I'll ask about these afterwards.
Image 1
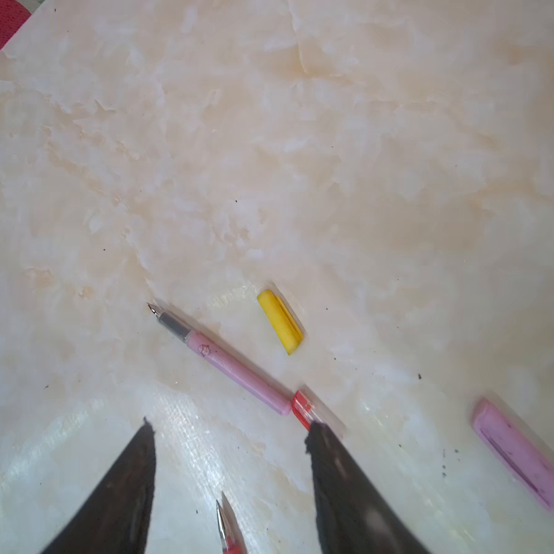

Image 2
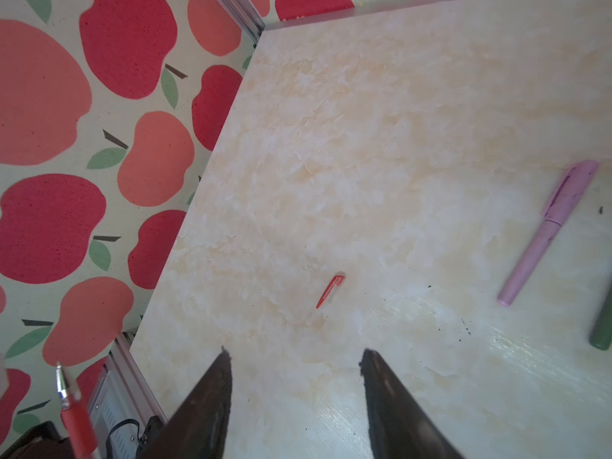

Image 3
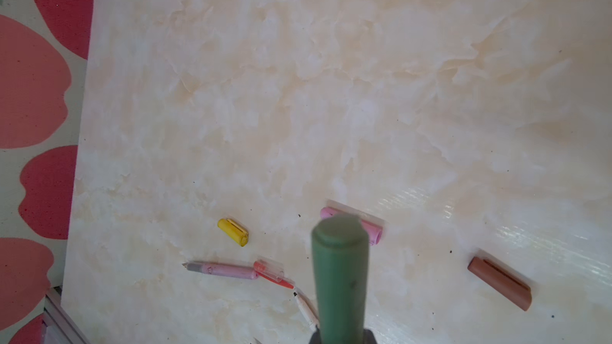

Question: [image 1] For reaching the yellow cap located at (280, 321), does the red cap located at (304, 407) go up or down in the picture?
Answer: up

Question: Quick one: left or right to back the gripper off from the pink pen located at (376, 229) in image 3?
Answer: left

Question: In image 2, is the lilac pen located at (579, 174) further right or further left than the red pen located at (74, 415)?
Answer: right

